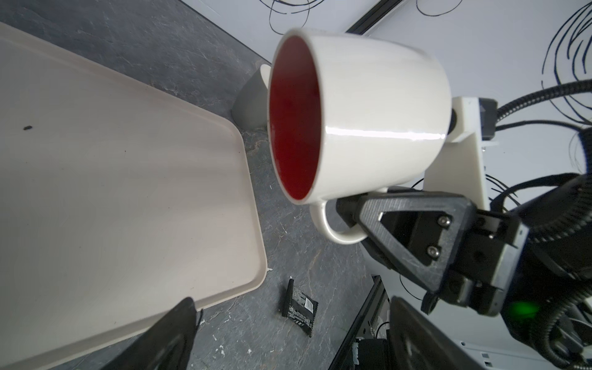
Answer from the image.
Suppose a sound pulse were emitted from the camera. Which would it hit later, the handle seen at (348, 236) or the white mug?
the handle

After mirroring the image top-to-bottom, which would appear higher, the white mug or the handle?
the handle

